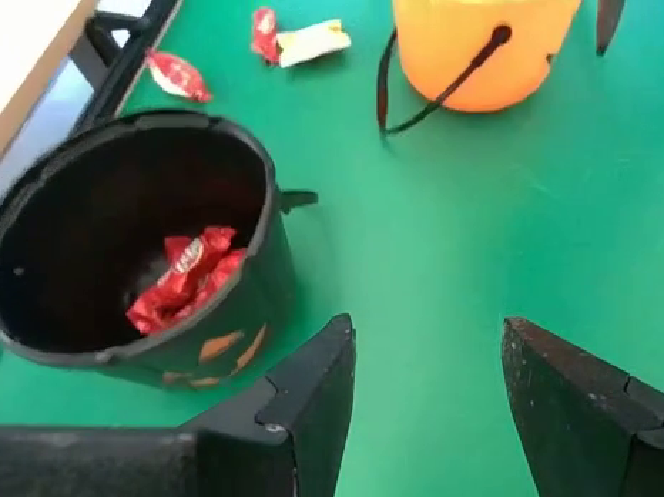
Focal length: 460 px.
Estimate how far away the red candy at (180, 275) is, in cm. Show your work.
Physical size ≈ 10.5 cm
Opposite edges: (134, 322), (228, 228)
Size in pixels = sqrt((228 - 134)^2 + (322 - 228)^2) = 133 px
Distance = focal length * physical size / size in pixels = 460 * 10.5 / 133 = 36.3 cm
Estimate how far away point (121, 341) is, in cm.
35.0
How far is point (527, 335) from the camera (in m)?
0.092
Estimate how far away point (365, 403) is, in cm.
33.8
